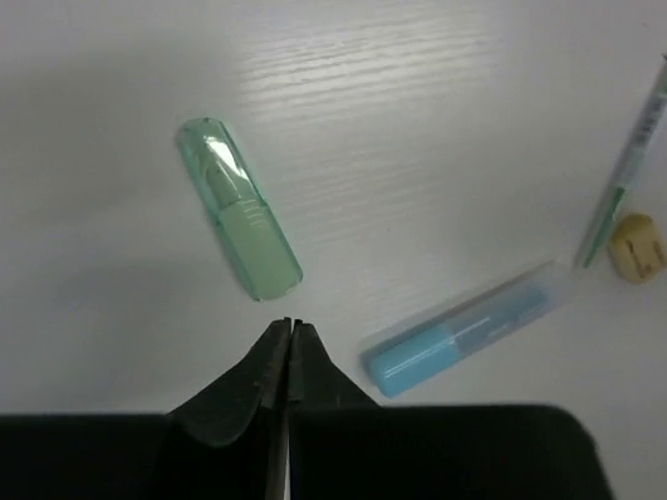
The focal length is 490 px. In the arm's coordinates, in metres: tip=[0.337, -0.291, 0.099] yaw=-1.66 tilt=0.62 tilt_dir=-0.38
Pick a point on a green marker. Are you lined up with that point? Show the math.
Green marker: pixel (240, 209)
Spot straight below the gripper: (262, 263)
Error right in the image ≈ -0.009 m
Error up in the image ≈ 0.024 m
Image right, in the arm's axes = (cos(yaw), sin(yaw)) = (cos(-1.66), sin(-1.66)) = (-0.089, -0.996)
Image up, in the arm's axes = (-sin(yaw), cos(yaw)) = (0.996, -0.089)
Move = error right × image right + error up × image up = -0.009 × (-0.089, -0.996) + 0.024 × (0.996, -0.089) = (0.025, 0.007) m
Target = tip + move = (0.337, -0.291) + (0.025, 0.007) = (0.362, -0.284) m
Length of the move = √(0.025² + 0.007²) = 0.026 m
Lined up (within 0.02 m)? 0.026 ≥ 0.02, so no
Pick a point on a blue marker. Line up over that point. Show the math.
Blue marker: pixel (460, 332)
Spot straight below the gripper: (262, 263)
Error right in the image ≈ 0.101 m
Error up in the image ≈ -0.044 m
Image right, in the arm's axes = (cos(yaw), sin(yaw)) = (cos(-1.66), sin(-1.66)) = (-0.089, -0.996)
Image up, in the arm's axes = (-sin(yaw), cos(yaw)) = (0.996, -0.089)
Move = error right × image right + error up × image up = 0.101 × (-0.089, -0.996) + (-0.044) × (0.996, -0.089) = (-0.053, -0.097) m
Target = tip + move = (0.337, -0.291) + (-0.053, -0.097) = (0.284, -0.388) m
Length of the move = √((-0.053)² + (-0.097)²) = 0.111 m
Lined up before the move (within 0.02 m)? 0.111 ≥ 0.02, so no
